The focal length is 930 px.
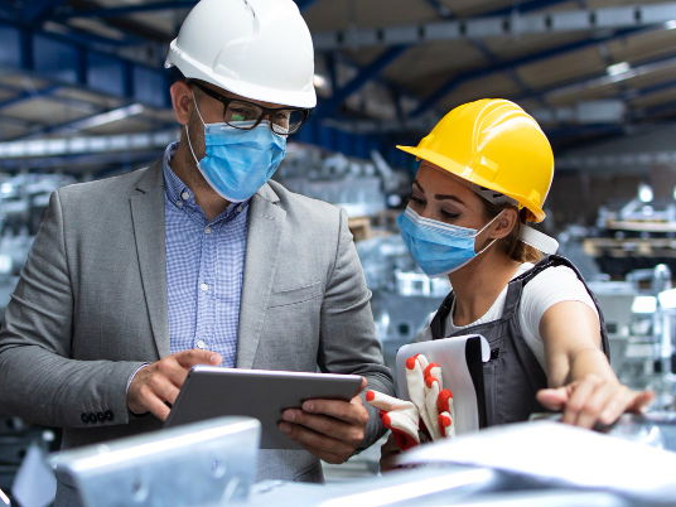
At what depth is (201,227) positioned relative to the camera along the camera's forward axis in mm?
2037

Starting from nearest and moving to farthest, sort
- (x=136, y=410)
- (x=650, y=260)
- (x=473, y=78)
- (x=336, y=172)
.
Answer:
(x=136, y=410) < (x=336, y=172) < (x=650, y=260) < (x=473, y=78)

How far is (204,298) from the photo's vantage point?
1.98m

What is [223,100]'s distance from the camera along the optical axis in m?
1.95

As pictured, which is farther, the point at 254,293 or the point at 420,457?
the point at 254,293

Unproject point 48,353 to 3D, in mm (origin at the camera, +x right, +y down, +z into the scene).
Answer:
(-599, 207, 1889)

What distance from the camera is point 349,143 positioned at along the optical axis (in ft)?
50.3

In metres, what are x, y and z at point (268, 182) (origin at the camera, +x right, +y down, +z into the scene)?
(-0.16, -0.17, 2.15)

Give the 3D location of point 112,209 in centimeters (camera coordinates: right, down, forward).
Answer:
(-49, -9, 199)

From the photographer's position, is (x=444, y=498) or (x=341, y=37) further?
(x=341, y=37)

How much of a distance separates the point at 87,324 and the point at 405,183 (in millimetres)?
11336

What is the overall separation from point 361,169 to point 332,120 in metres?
6.23

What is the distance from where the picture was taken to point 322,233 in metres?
2.12

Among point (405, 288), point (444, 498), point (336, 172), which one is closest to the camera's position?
point (444, 498)

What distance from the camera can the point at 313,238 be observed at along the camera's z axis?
210 centimetres

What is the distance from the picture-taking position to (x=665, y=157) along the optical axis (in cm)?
2222

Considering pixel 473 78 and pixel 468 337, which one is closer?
pixel 468 337

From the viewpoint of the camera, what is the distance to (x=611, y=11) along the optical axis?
9.26 metres

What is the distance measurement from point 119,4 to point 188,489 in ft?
29.2

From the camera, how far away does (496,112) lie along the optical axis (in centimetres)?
197

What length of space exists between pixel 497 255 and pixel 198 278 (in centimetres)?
65

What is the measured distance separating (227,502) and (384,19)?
11.5 metres

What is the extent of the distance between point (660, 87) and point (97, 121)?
12.5m
